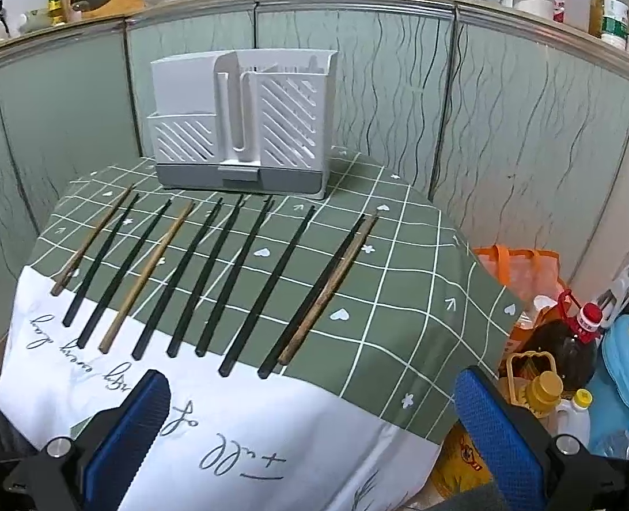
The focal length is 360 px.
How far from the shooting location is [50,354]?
235 mm

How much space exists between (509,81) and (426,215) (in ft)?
1.381

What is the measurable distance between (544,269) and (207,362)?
2.366 feet

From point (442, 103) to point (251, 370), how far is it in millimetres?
667

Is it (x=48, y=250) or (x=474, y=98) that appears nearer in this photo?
(x=48, y=250)

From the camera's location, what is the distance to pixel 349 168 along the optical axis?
53.6cm

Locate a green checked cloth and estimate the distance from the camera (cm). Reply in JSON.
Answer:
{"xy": [406, 277], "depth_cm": 33.0}

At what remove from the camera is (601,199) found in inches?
24.23

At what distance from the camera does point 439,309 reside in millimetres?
305

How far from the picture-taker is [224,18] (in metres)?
0.704

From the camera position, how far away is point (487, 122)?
0.643 meters

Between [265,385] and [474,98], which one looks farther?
[474,98]

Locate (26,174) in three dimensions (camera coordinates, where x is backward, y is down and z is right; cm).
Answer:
(-65.2, -21.7, -71.7)

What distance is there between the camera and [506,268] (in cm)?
62.8

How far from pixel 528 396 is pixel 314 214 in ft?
1.207

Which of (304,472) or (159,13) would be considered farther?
(159,13)

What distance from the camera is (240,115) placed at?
15.68 inches

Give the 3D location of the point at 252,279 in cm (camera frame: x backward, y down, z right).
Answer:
(-32.7, 2.2, -5.8)
